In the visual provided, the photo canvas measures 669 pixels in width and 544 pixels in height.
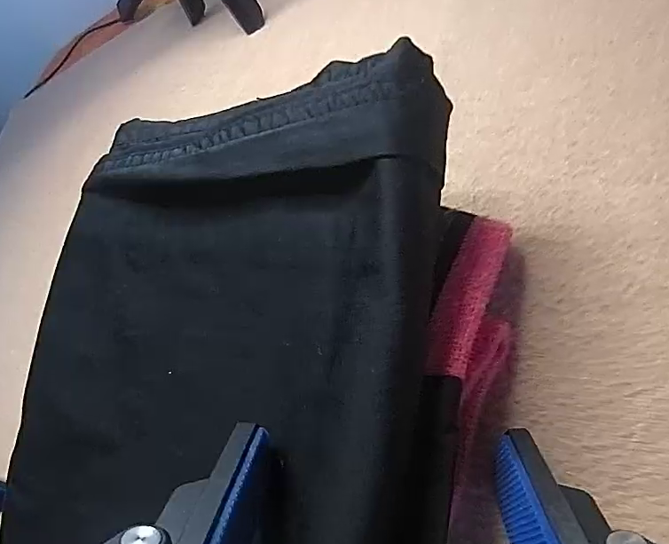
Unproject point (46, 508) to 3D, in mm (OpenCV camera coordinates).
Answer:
(-110, 87, 171)

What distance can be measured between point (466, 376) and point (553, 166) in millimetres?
72

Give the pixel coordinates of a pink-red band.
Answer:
(479, 299)

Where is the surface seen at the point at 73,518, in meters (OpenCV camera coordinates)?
(-0.093, 0.085, 0.162)

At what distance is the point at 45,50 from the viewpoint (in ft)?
2.162

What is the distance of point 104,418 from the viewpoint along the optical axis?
0.546 ft

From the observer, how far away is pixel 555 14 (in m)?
0.176

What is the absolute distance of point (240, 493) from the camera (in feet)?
0.311

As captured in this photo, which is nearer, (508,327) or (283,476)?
(283,476)

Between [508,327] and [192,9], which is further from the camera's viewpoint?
[192,9]

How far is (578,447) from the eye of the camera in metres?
0.116

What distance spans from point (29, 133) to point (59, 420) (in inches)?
16.86

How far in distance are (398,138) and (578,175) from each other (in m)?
0.060

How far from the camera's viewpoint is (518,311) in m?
0.140

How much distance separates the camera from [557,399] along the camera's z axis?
0.124 metres

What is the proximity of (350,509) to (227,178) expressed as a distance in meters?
0.097

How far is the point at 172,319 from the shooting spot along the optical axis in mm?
161

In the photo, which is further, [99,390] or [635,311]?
[99,390]
